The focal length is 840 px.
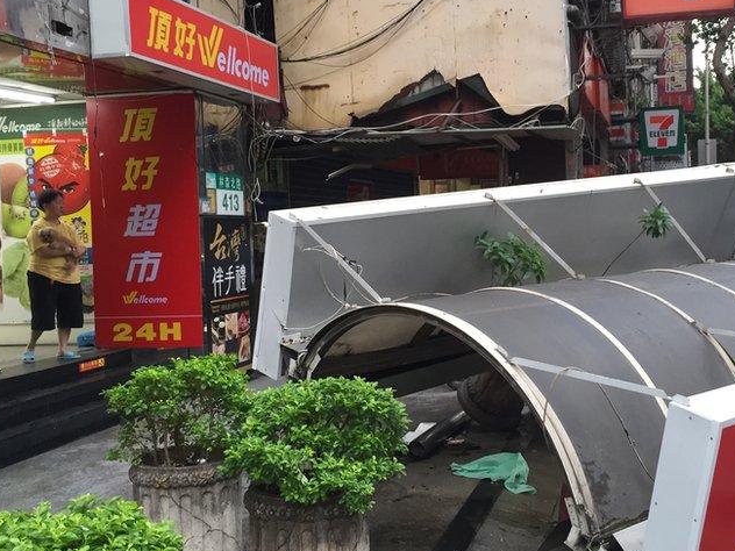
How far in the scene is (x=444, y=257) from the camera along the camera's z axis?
6.47 metres

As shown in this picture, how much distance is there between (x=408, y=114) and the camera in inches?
465

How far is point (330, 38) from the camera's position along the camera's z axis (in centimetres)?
1225

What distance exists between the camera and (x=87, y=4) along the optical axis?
25.5ft

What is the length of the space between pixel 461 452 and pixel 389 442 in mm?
3700

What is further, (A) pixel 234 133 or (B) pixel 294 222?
(A) pixel 234 133

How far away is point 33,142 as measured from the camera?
1147 cm

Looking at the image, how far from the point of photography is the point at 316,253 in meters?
5.89

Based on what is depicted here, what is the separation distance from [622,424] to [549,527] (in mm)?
1869

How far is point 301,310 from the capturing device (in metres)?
5.96

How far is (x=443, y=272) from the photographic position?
6.52m

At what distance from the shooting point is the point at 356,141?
1149 centimetres

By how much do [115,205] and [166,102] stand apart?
127 cm

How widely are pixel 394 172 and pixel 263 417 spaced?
1239 centimetres

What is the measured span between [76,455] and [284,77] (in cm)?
683

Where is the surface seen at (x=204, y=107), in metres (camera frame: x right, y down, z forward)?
(-1.87, -1.94, 9.85)

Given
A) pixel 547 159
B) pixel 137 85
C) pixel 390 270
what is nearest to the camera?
pixel 390 270

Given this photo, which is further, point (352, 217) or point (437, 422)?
point (437, 422)

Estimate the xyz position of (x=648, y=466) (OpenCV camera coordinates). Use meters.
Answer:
(1.46, 0.99, 4.29)

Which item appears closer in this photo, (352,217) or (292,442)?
(292,442)

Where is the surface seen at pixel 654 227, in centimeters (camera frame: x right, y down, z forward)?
(256, -43, 735)

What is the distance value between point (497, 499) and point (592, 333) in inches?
83.2

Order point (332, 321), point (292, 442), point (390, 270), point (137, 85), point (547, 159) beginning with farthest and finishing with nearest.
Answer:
point (547, 159), point (137, 85), point (390, 270), point (332, 321), point (292, 442)
